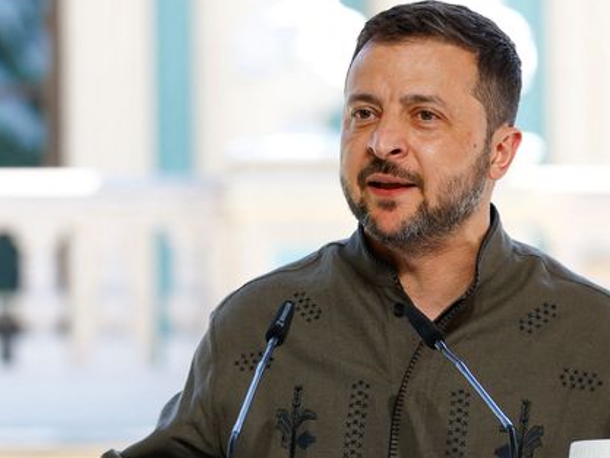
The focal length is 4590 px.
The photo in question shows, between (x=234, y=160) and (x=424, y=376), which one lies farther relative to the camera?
(x=234, y=160)

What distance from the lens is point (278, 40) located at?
14.3m

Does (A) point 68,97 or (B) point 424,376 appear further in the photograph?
(A) point 68,97

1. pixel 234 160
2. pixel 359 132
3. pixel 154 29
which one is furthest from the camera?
pixel 154 29

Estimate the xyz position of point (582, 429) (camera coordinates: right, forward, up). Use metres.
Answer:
(0.35, 5.77, -0.25)

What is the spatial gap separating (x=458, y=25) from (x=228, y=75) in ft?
30.8

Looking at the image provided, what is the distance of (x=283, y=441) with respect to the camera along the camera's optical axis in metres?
5.81

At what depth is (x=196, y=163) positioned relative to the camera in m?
16.0

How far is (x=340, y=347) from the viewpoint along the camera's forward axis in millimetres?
5913

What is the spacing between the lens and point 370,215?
226 inches

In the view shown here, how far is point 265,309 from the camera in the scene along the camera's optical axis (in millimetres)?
6070

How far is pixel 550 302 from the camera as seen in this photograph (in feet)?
19.7

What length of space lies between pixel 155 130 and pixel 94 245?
2291 mm

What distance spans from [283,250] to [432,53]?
312 inches

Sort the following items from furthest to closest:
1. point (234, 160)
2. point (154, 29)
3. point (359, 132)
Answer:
point (154, 29) → point (234, 160) → point (359, 132)

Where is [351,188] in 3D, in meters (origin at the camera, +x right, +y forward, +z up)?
(0.06, 5.70, 0.05)

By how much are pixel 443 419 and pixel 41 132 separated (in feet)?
37.4

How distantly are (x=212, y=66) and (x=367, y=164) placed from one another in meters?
9.89

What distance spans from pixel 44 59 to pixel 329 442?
37.2 ft

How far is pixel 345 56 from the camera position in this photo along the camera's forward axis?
14137mm

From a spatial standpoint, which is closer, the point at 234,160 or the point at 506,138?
the point at 506,138

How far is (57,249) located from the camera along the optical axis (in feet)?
50.5

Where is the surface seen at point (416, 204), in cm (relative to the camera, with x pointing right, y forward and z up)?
(14, 573, 3)
